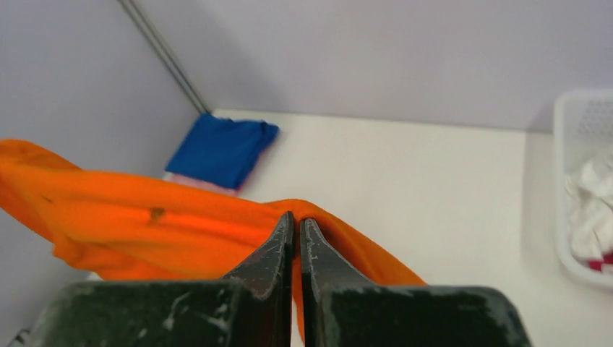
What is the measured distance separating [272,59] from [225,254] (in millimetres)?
689

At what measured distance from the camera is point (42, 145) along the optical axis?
0.677m

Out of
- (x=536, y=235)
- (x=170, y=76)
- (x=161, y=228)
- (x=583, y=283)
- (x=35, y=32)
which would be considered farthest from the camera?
(x=170, y=76)

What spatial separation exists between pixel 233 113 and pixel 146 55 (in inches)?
11.12

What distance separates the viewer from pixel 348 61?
0.682 metres

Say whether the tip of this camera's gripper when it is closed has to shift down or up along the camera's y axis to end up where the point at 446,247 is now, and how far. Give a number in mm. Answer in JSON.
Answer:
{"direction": "down", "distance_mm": 105}

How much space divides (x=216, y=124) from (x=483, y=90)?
0.652 meters

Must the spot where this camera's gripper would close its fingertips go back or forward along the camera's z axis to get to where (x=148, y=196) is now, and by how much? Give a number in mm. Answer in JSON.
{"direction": "forward", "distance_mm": 25}

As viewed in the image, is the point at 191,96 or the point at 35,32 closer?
the point at 35,32

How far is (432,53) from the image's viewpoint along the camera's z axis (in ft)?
1.946

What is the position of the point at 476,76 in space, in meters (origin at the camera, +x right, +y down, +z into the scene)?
(0.325, -0.190, 0.593)

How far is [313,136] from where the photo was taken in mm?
810

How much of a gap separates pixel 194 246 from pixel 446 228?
50.9 centimetres

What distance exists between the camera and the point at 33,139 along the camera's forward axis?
26.13 inches

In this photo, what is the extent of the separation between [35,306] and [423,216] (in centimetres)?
89.0

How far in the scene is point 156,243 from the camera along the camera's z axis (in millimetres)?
174

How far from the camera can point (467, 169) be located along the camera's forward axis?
626 mm

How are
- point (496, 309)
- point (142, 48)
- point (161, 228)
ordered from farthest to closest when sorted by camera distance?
1. point (142, 48)
2. point (161, 228)
3. point (496, 309)

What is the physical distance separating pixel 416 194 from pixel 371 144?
0.169 meters

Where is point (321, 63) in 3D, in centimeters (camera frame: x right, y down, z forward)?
(3.3, -25.8, 71.5)

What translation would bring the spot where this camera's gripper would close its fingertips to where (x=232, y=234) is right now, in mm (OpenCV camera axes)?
(-34, 9, 9)

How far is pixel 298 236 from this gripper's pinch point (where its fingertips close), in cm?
3.0

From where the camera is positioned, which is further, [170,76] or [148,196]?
[170,76]

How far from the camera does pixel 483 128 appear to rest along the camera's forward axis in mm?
676

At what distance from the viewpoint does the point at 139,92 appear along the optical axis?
85.6 centimetres

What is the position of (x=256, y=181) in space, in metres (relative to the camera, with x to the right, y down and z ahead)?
(-0.124, 0.013, 0.771)

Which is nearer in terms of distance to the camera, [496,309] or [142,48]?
[496,309]
